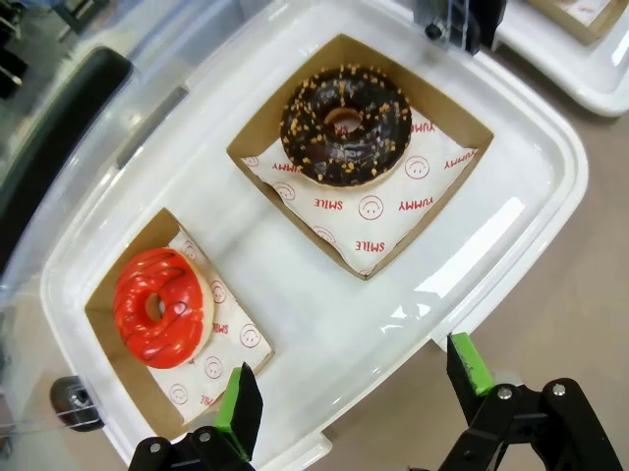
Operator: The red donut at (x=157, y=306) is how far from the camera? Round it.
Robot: Approx. 10 inches
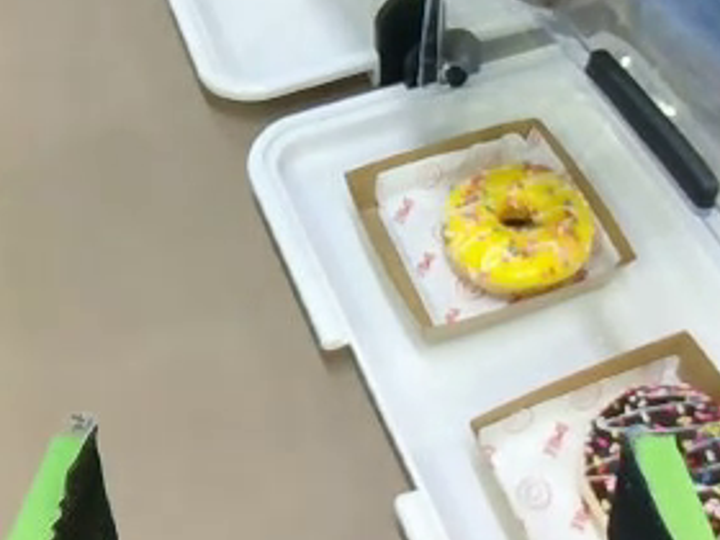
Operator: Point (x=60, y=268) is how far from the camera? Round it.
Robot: Approx. 23 inches
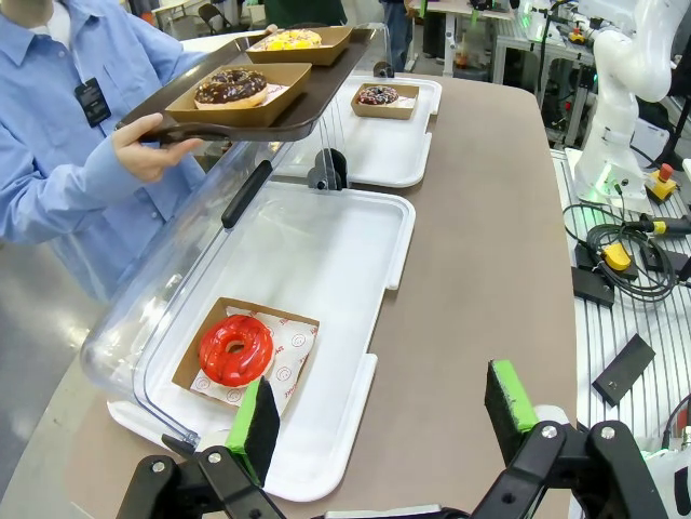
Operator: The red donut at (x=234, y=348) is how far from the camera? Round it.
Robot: Approx. 18 inches
